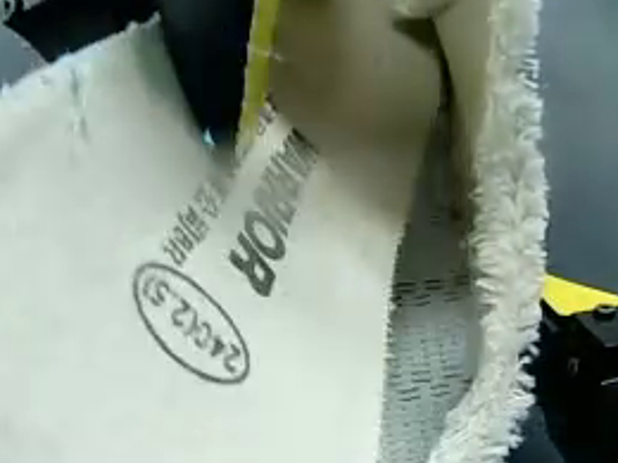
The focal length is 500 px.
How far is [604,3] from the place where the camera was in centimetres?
25.9

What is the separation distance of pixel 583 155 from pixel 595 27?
122 millimetres

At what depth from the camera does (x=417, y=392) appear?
0.107m

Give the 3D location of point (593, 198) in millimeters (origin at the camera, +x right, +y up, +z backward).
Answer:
(100, 7, -159)

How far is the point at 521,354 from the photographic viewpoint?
0.079 meters

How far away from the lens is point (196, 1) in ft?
0.213

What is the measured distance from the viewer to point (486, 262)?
0.084 m

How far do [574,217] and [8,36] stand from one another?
248 mm

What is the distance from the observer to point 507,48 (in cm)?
8.5

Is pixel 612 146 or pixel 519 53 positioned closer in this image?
pixel 519 53

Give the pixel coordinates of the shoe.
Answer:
[467, 131]

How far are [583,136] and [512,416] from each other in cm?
14.6

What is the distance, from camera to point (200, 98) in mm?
73

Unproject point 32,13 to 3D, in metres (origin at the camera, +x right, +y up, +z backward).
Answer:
(-0.047, 0.033, -0.069)

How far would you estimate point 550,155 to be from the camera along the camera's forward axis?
0.171 meters

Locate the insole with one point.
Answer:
[134, 333]

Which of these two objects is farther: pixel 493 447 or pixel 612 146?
pixel 612 146

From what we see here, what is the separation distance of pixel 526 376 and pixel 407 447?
0.034m
